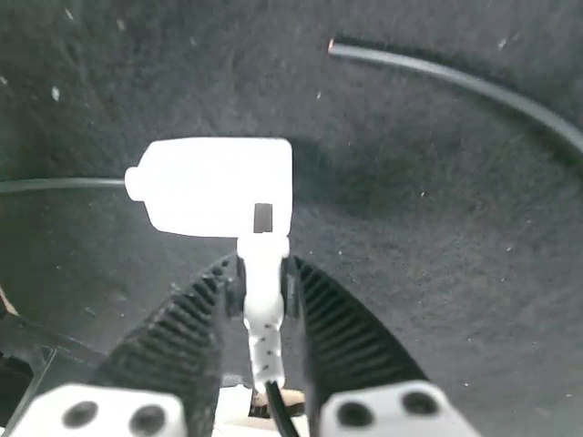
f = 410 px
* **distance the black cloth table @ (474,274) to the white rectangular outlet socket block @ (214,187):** 11 centimetres
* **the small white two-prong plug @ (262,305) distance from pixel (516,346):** 15 centimetres
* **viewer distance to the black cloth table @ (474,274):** 17 centimetres
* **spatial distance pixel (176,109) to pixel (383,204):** 8 centimetres
